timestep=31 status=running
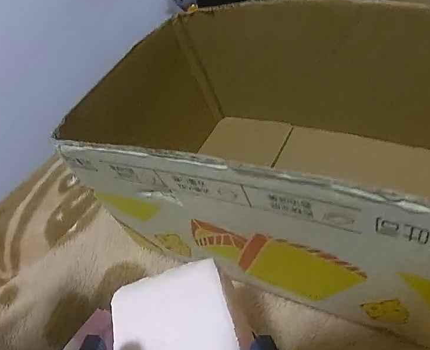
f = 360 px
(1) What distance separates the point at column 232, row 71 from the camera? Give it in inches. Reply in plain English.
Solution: Close to 11.1 inches.
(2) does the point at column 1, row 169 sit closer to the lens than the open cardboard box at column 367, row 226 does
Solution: No.
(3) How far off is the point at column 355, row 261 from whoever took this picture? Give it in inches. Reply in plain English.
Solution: Looks like 5.1 inches.
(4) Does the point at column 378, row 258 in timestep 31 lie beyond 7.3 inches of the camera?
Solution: No.
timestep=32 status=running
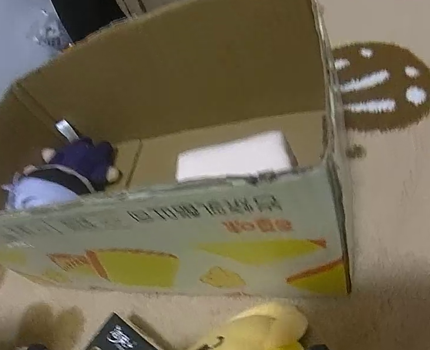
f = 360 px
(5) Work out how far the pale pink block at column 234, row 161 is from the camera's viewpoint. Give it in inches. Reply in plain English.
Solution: Maybe 6.0 inches.
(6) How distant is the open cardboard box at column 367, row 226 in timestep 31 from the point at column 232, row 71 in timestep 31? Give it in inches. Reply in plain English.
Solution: Just about 7.9 inches.
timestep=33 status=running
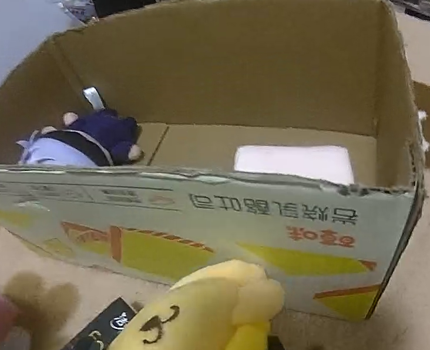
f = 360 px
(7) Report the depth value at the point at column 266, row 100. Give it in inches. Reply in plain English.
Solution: It's 10.3 inches away.
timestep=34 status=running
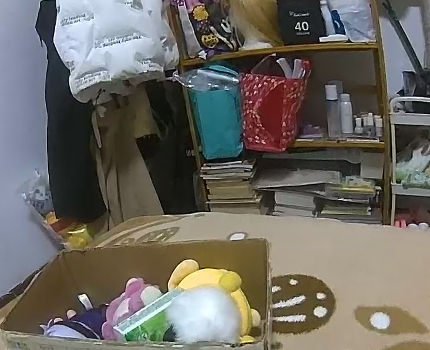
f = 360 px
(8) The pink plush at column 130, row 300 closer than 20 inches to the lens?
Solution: Yes.
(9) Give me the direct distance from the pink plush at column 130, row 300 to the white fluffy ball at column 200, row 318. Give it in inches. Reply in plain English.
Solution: Around 4.9 inches, point to point.
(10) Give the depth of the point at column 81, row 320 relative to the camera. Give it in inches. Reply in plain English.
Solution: The camera is 14.6 inches from the point at column 81, row 320.
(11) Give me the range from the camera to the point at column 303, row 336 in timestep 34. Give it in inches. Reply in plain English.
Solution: 14.4 inches or so.
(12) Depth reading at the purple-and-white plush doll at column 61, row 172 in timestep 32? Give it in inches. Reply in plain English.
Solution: Around 10.4 inches.
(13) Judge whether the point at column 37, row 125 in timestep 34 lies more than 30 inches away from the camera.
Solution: Yes.
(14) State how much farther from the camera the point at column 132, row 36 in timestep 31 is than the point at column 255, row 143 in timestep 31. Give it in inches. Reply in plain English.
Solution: Around 34.8 inches deeper.
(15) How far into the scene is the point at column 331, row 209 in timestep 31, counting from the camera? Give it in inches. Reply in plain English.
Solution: The camera is 4.4 inches from the point at column 331, row 209 in timestep 31.
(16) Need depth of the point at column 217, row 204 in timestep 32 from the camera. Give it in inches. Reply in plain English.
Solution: It's about 4.7 inches away.
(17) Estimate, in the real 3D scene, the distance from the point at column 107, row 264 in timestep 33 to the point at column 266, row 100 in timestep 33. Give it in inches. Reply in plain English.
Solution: Approximately 6.3 inches.
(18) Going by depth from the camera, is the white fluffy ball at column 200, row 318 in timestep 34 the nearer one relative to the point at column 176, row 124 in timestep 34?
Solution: Yes.
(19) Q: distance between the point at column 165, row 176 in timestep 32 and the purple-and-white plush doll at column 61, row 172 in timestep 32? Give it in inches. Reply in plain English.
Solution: Around 3.3 inches.
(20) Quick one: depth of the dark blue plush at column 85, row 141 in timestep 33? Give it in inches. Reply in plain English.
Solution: I'd estimate 9.9 inches.
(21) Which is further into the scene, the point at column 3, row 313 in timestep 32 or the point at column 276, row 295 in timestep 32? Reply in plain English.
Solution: The farther one is the point at column 3, row 313 in timestep 32.
